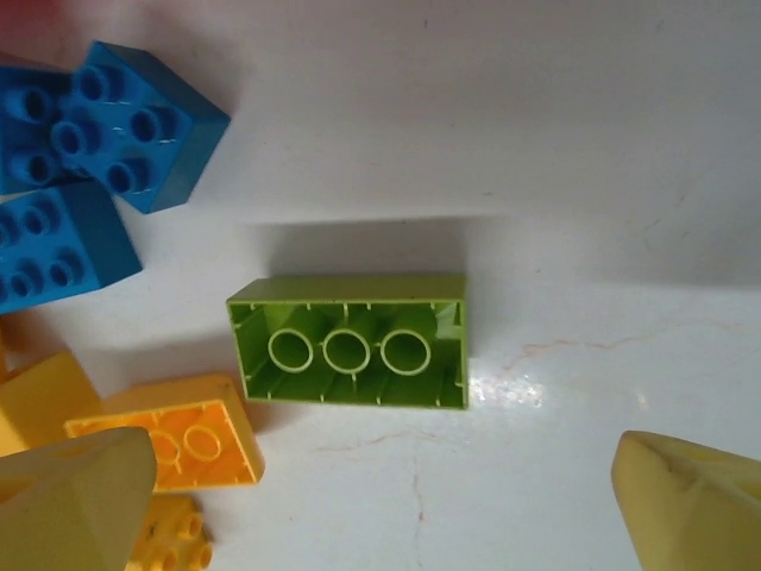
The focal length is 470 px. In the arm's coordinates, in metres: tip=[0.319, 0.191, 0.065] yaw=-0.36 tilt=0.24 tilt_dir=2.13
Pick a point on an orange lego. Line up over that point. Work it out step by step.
Orange lego: pixel (194, 419)
Where the gripper would land: (407, 375)
Gap right in the picture ≈ -0.069 m
Gap up in the picture ≈ -0.025 m
Picture right, in the arm's axes = (cos(yaw), sin(yaw)) = (cos(-0.36), sin(-0.36)) = (0.936, -0.352)
Picture up, in the arm's axes = (-sin(yaw), cos(yaw)) = (0.352, 0.936)
Move = gap right * picture right + gap up * picture up = -0.069 * (0.936, -0.352) + (-0.025) * (0.352, 0.936) = (-0.073, 0.001) m
Goal = tip + move = (0.319, 0.191) + (-0.073, 0.001) = (0.246, 0.192) m
Distance to move = sqrt((-0.073)^2 + 0.001^2) = 0.073 m
Lined up already (within 0.02 m)? 0.073 >= 0.02, so no
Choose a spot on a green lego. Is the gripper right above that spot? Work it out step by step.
Green lego: pixel (350, 339)
Where the gripper would land: (407, 375)
Gap right in the picture ≈ -0.017 m
Gap up in the picture ≈ 0.005 m
Picture right, in the arm's axes = (cos(yaw), sin(yaw)) = (cos(-0.36), sin(-0.36)) = (0.936, -0.352)
Picture up, in the arm's axes = (-sin(yaw), cos(yaw)) = (0.352, 0.936)
Move = gap right * picture right + gap up * picture up = -0.017 * (0.936, -0.352) + 0.005 * (0.352, 0.936) = (-0.014, 0.011) m
Goal = tip + move = (0.319, 0.191) + (-0.014, 0.011) = (0.305, 0.202) m
Distance to move = sqrt((-0.014)^2 + 0.011^2) = 0.018 m
Lined up (within 0.02 m)? 0.018 < 0.02, so yes
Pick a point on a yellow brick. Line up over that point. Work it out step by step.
Yellow brick: pixel (43, 395)
Where the gripper would land: (407, 375)
Gap right in the picture ≈ -0.127 m
Gap up in the picture ≈ -0.025 m
Picture right, in the arm's axes = (cos(yaw), sin(yaw)) = (cos(-0.36), sin(-0.36)) = (0.936, -0.352)
Picture up, in the arm's axes = (-sin(yaw), cos(yaw)) = (0.352, 0.936)
Move = gap right * picture right + gap up * picture up = -0.127 * (0.936, -0.352) + (-0.025) * (0.352, 0.936) = (-0.128, 0.021) m
Goal = tip + move = (0.319, 0.191) + (-0.128, 0.021) = (0.191, 0.212) m
Distance to move = sqrt((-0.128)^2 + 0.021^2) = 0.130 m
Lined up already (within 0.02 m)? 0.130 >= 0.02, so no
